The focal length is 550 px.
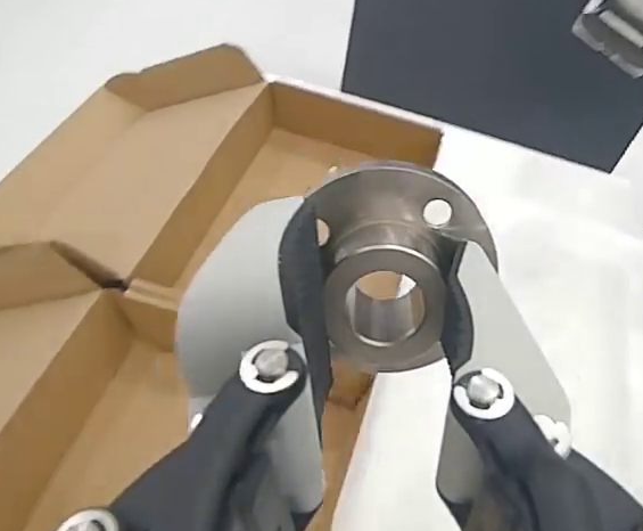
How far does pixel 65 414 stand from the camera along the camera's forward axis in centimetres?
42.6

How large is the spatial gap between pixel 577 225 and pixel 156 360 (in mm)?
501

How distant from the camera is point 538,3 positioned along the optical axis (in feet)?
3.566

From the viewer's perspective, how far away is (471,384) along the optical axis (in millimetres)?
87

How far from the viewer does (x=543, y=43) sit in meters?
1.142

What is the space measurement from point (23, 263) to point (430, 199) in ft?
1.460

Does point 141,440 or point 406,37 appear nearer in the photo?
point 141,440

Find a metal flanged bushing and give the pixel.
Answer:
(380, 286)

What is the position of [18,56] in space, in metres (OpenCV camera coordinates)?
(-0.984, -0.679, 1.825)

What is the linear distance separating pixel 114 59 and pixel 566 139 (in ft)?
4.854

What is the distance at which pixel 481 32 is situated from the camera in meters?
1.171

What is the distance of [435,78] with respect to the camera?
4.253 ft

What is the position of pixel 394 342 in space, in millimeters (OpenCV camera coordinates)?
(18, 19, 133)

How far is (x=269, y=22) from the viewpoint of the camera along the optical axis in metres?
2.167

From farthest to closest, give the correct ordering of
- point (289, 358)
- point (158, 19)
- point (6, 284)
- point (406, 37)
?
point (158, 19), point (406, 37), point (6, 284), point (289, 358)

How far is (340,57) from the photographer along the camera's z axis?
2.091 meters

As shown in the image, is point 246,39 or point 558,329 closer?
point 558,329

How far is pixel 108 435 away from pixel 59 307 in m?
0.111
